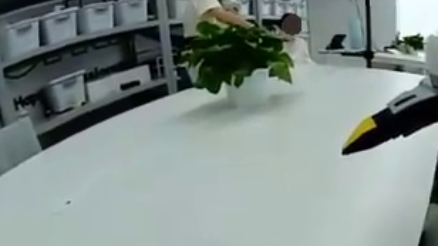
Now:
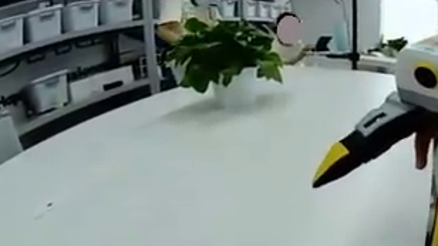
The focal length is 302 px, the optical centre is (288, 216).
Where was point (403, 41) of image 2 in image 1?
[419, 38]
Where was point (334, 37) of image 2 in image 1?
[349, 35]
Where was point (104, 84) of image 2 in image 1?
[121, 84]
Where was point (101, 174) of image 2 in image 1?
[117, 173]
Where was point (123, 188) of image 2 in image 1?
[137, 187]
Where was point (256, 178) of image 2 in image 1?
[262, 177]
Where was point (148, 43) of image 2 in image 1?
[164, 43]
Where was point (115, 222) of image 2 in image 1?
[129, 219]
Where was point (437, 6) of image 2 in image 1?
out of view
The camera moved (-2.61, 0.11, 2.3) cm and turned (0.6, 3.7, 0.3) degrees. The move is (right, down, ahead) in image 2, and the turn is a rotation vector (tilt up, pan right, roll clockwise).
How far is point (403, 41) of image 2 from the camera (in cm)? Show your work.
Same point in image 1: (419, 38)
Lens distortion: too large to triangulate
Estimated depth ≈ 345.1 cm
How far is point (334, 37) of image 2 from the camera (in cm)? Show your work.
Same point in image 1: (349, 35)
Lens distortion: too large to triangulate
Estimated depth ≈ 188.3 cm
